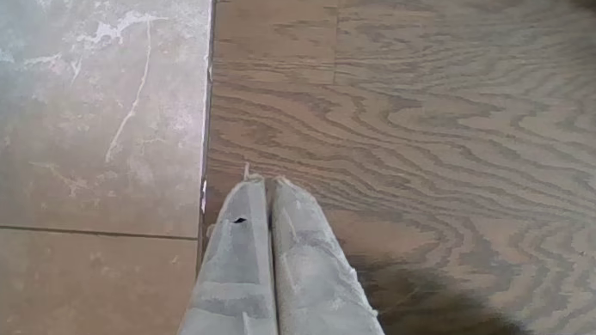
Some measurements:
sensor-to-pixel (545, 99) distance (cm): 63.5
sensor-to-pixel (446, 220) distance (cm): 61.8
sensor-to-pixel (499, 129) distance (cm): 62.8
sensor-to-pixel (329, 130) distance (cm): 60.8
